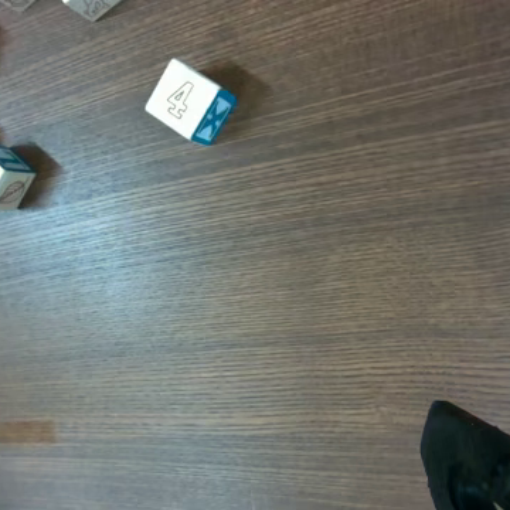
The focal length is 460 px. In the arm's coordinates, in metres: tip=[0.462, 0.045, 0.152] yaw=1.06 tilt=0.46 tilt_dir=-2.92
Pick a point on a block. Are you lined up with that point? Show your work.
Block: at (191, 104)
Going straight down, the gripper lands at: (298, 292)
Gap right in the picture ~ -0.051 m
Gap up in the picture ~ 0.097 m
Picture right, in the arm's axes = (cos(yaw), sin(yaw)) = (cos(1.06), sin(1.06)) = (0.489, 0.872)
Picture up, in the arm's axes = (-sin(yaw), cos(yaw)) = (-0.872, 0.489)
Move = gap right * picture right + gap up * picture up = -0.051 * (0.489, 0.872) + 0.097 * (-0.872, 0.489) = (-0.110, 0.003) m
Goal = tip + move = (0.462, 0.045) + (-0.110, 0.003) = (0.352, 0.048) m
Length of the move = sqrt((-0.110)**2 + 0.003**2) = 0.110 m
Lined up (within 0.02 m)? 0.110 >= 0.02, so no
